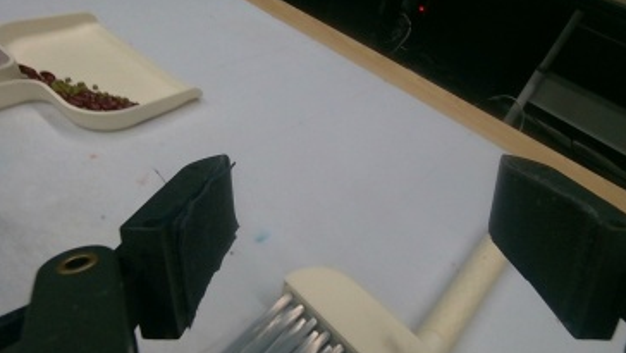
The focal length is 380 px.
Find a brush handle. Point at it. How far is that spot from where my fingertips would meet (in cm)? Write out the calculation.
Where the fingertips would meet: at (362, 188), depth ≈ 11.2 cm
Brush handle: at (451, 315), depth ≈ 21.9 cm
Ahead = object depth − fingertip depth = 21.9 − 11.2 = 10.7 cm
Right of the fingertips ≈ 6.1 cm
Down from the fingertips ≈ 8.1 cm
Distance = √(ahead² + right² + down²) = √(10.7² + 6.1² + 8.1²) = 14.7 cm
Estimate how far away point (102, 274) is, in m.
0.060
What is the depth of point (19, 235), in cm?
21.5
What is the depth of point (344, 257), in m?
0.254
